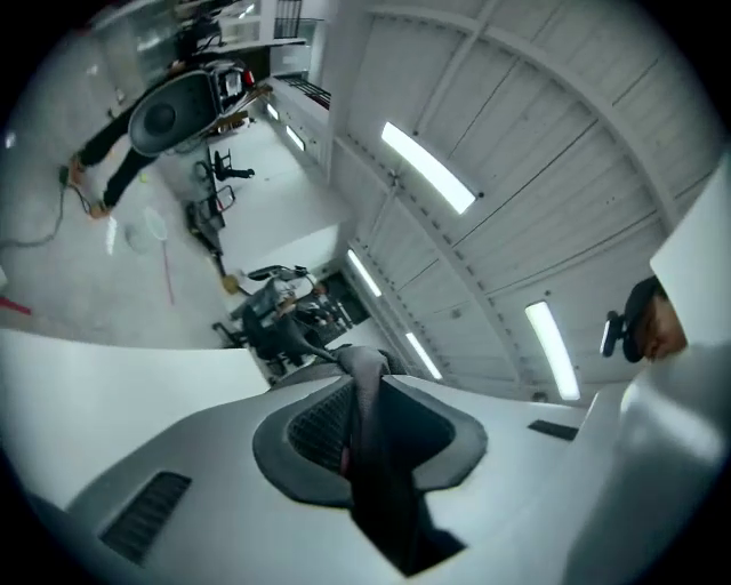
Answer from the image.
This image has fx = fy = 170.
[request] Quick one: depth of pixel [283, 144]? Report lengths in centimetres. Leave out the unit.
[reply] 369.1
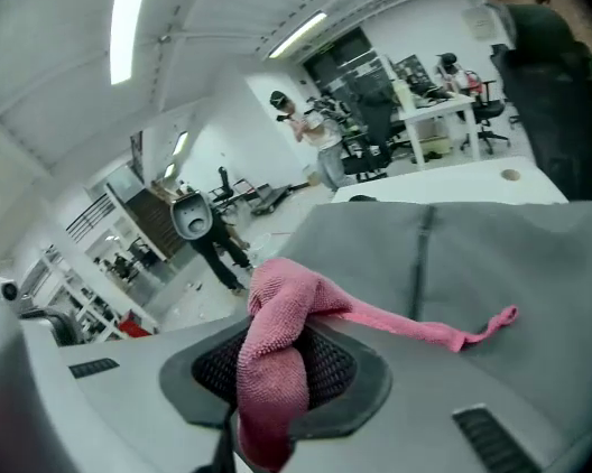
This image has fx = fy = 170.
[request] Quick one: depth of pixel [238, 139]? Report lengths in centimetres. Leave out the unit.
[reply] 335.4
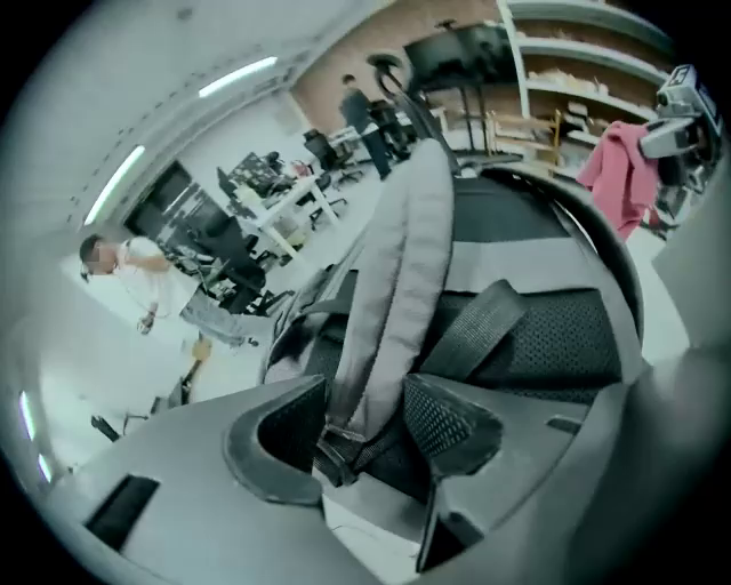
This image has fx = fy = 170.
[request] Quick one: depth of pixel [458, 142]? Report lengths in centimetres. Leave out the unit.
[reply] 202.7
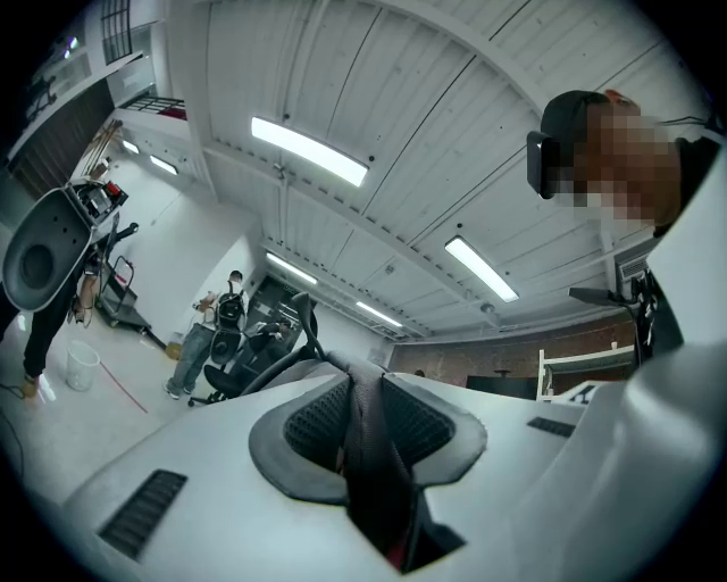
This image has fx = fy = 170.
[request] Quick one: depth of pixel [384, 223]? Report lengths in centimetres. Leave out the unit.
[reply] 223.1
